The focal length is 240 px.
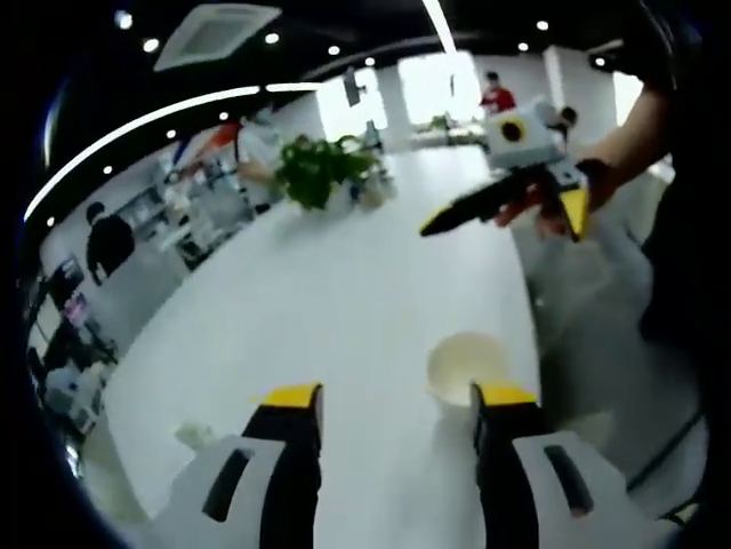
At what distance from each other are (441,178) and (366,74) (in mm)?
4871

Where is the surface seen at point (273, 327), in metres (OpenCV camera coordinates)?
(-0.233, 0.090, 0.435)

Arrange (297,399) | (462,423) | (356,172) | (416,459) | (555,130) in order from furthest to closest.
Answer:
(356,172)
(462,423)
(416,459)
(555,130)
(297,399)

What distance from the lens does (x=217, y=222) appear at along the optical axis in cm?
200.7

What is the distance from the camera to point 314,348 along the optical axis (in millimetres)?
375

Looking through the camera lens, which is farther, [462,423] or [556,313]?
[556,313]

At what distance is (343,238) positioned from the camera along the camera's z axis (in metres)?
0.675

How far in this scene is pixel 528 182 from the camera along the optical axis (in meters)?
0.229

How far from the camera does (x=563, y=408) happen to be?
0.203 metres

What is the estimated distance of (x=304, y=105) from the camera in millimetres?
4247

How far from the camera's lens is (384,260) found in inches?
21.25

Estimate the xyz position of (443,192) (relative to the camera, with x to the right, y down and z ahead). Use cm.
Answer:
(18.7, -32.0, 82.3)

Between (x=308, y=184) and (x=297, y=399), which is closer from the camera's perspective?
(x=297, y=399)

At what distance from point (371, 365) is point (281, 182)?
2.302ft

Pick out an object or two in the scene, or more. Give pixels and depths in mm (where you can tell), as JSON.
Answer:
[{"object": "small cup", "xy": [195, 437]}, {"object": "potted green plant", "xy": [321, 169], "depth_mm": 676}, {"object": "white paper cup", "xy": [466, 366], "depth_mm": 193}, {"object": "white table", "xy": [343, 297], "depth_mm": 465}]

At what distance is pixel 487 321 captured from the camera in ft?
1.137

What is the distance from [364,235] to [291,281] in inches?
9.39

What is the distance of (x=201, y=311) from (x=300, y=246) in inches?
14.60
